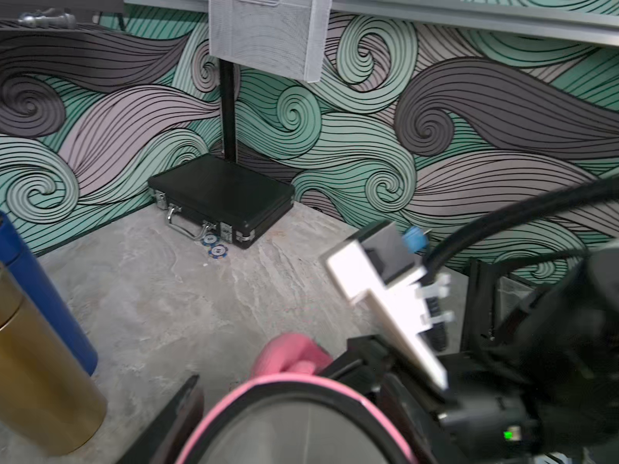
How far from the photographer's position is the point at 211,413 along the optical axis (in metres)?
0.06

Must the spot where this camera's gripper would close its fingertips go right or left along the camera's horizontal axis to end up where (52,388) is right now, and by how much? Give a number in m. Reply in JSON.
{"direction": "left", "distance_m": 0.227}

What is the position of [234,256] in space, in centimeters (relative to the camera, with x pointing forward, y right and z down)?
(53.0, -15.9, 4.8)

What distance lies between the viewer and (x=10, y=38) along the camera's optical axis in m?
0.37

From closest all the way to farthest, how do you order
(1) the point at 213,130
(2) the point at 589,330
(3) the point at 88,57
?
(2) the point at 589,330, (3) the point at 88,57, (1) the point at 213,130

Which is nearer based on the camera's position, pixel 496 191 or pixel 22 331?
pixel 22 331

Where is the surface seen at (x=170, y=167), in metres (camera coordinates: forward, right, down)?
(0.690, -0.383, -0.165)

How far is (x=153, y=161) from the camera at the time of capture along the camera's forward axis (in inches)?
25.17

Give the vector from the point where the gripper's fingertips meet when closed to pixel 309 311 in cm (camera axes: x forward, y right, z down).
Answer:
(36.0, 0.5, 7.9)

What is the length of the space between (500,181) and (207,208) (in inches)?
23.44

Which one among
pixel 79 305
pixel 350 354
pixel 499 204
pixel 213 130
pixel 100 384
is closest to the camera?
pixel 350 354

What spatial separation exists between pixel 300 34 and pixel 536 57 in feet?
1.29

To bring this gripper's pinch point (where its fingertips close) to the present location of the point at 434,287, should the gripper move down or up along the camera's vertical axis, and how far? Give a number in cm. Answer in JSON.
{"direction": "up", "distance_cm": 2.0}

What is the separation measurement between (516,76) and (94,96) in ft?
2.52

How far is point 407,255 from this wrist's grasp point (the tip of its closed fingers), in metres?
0.09

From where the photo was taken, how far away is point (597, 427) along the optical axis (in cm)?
14.6

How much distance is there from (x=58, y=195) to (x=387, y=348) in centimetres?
65.5

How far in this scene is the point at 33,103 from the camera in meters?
0.41

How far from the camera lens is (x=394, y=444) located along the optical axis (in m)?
0.07

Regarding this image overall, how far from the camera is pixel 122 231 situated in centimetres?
53.7

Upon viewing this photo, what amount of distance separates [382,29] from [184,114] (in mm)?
502

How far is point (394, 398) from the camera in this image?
0.270 feet

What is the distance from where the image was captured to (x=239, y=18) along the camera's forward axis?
1.824 feet

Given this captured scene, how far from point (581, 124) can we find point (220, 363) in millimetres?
666

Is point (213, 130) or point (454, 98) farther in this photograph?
point (213, 130)

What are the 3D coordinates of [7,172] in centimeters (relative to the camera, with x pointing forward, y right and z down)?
(41.4, -52.5, -9.7)

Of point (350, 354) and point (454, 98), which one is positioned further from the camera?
point (454, 98)
